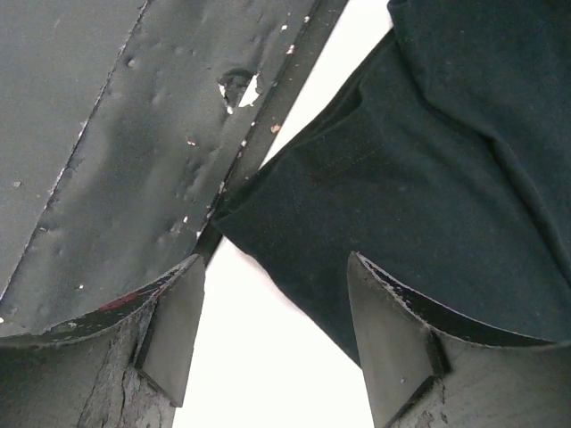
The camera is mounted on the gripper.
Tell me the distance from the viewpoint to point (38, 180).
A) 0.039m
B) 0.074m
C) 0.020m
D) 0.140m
D
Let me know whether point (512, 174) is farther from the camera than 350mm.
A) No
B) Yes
A
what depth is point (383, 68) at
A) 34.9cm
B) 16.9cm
B
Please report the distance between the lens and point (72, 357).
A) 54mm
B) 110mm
A
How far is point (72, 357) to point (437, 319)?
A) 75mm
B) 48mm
A
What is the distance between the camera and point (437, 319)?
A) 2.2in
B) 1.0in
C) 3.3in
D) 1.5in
C
